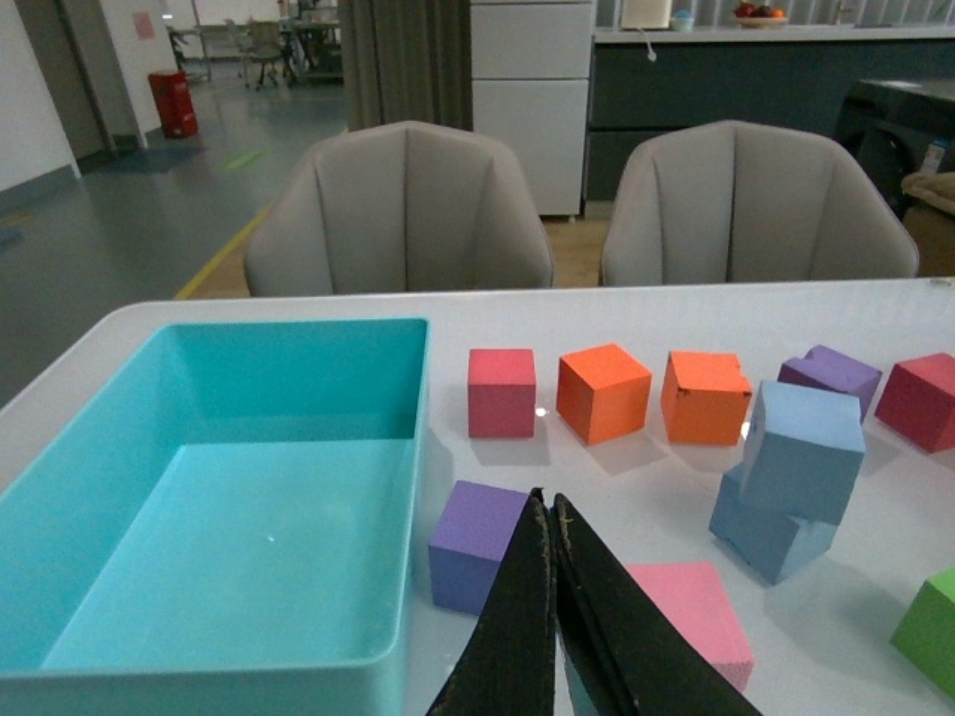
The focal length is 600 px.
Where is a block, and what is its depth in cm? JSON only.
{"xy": [602, 381], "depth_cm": 50.1}
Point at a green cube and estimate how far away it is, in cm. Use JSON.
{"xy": [922, 637], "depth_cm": 34.1}
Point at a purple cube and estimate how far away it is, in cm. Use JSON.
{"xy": [824, 369], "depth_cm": 51.5}
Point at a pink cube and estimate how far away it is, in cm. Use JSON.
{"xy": [688, 592], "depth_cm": 32.6}
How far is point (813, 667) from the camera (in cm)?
35.3
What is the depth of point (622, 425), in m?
0.529
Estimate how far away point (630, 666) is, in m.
0.063
